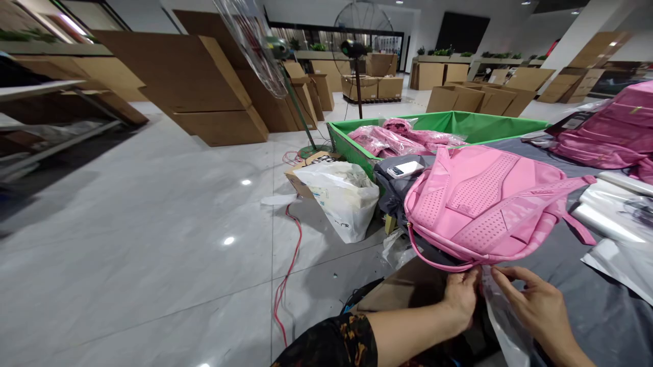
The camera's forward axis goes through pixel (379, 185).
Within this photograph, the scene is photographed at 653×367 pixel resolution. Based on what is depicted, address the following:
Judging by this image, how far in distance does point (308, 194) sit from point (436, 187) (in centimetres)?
129.2

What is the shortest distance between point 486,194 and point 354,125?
165.8cm

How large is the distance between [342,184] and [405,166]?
0.329 metres

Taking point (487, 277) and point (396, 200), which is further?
point (396, 200)

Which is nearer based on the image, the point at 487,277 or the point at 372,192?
the point at 487,277

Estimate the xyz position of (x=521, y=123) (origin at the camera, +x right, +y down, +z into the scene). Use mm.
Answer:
(1383, -801, 1566)

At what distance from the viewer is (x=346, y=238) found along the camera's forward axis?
103.2 cm

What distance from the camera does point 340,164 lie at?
90.3 centimetres

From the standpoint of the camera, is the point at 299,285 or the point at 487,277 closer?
the point at 487,277

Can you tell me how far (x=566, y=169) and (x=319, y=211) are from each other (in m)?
1.509

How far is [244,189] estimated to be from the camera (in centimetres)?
157.5

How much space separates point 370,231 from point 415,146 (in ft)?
2.954

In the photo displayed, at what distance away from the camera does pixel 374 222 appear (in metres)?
1.233

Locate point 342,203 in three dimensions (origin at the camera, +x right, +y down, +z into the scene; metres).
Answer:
(-0.203, 0.138, 0.870)

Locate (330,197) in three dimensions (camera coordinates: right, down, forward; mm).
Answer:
(-277, 94, 892)

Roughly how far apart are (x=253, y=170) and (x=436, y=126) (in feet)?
8.045

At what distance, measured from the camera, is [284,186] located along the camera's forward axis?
1532mm

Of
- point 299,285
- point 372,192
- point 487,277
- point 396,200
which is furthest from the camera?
point 299,285

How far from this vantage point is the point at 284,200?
1.387 meters

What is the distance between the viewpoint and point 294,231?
1.162 metres

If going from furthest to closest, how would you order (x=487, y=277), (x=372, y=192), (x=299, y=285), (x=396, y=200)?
1. (x=299, y=285)
2. (x=372, y=192)
3. (x=396, y=200)
4. (x=487, y=277)

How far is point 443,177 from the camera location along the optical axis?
1.463 ft

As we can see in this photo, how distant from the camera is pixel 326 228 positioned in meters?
1.180
